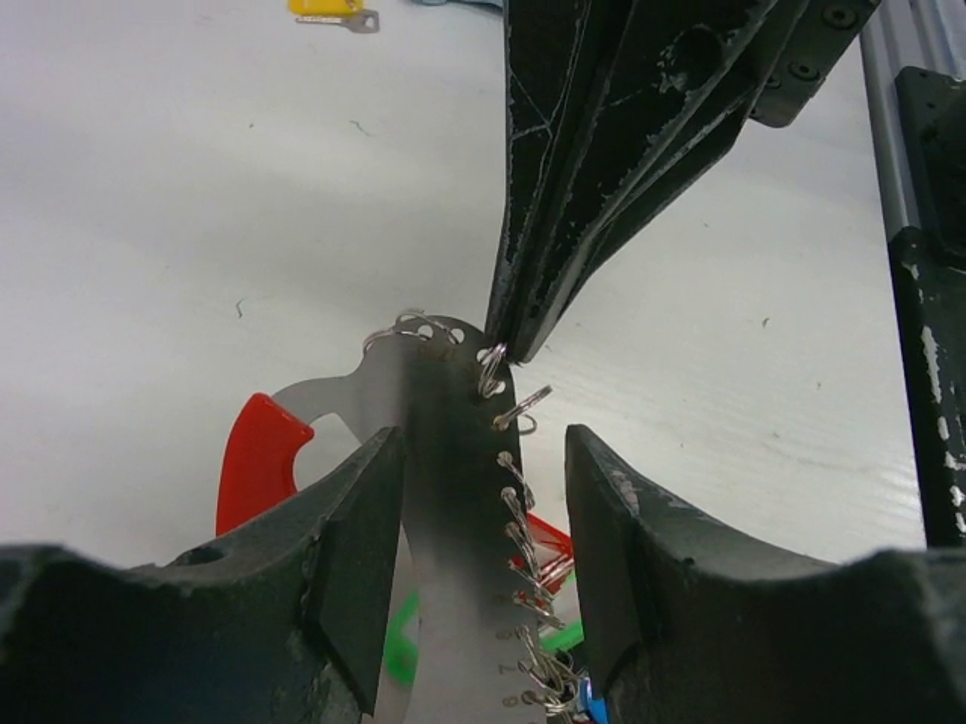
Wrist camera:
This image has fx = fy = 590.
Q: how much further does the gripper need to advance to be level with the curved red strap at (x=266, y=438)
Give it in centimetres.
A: ~0.6 cm.
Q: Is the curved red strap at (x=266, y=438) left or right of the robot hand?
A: Left.
